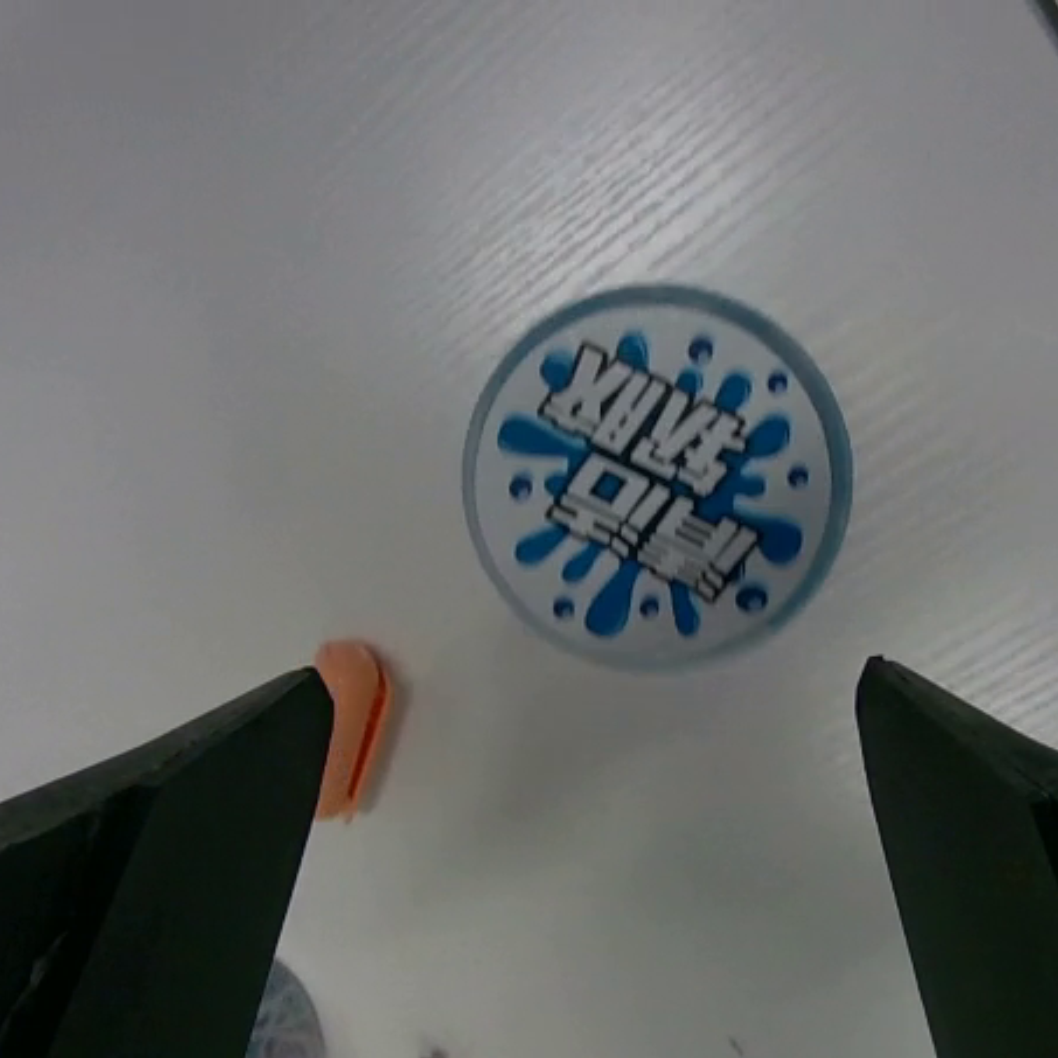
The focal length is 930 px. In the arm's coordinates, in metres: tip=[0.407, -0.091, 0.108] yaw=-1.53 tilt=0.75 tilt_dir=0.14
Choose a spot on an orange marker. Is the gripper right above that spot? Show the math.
Orange marker: pixel (351, 671)
Going straight down, the gripper lands at: (634, 603)
Error right in the picture ≈ -0.067 m
Error up in the picture ≈ -0.013 m
Picture right, in the arm's axes = (cos(yaw), sin(yaw)) = (cos(-1.53), sin(-1.53)) = (0.041, -0.999)
Picture up, in the arm's axes = (-sin(yaw), cos(yaw)) = (0.999, 0.041)
Move = error right × picture right + error up × picture up = -0.067 × (0.041, -0.999) + (-0.013) × (0.999, 0.041) = (-0.016, 0.066) m
Goal = tip + move = (0.407, -0.091) + (-0.016, 0.066) = (0.391, -0.025) m
Length of the move = √((-0.016)² + 0.066²) = 0.068 m
Lined up (within 0.02 m)? 0.068 ≥ 0.02, so no
